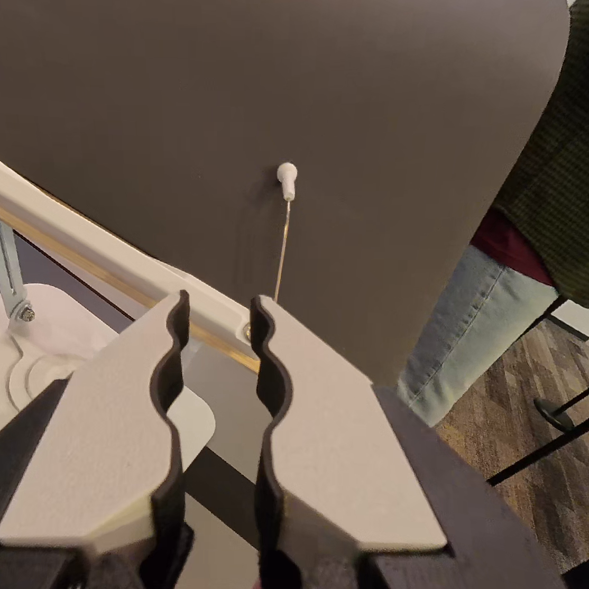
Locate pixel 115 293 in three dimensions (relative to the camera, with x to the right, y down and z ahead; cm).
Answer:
(-19.5, 0.0, 43.3)

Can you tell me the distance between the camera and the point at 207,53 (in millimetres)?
241

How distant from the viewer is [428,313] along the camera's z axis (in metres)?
0.24

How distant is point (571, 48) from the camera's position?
2.349 ft

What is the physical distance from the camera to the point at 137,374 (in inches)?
3.51

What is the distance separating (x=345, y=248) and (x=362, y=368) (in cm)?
6.3

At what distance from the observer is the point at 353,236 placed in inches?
9.42

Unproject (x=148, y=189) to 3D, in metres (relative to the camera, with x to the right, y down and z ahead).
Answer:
(-0.076, -0.052, 0.214)

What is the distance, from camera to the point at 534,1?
347 millimetres

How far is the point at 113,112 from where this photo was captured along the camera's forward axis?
219mm

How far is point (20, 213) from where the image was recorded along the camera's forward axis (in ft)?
0.61

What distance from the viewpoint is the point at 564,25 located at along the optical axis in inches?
13.42

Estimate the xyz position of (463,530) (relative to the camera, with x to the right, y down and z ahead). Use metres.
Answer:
(0.025, 0.037, 0.067)

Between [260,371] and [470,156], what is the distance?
213 mm
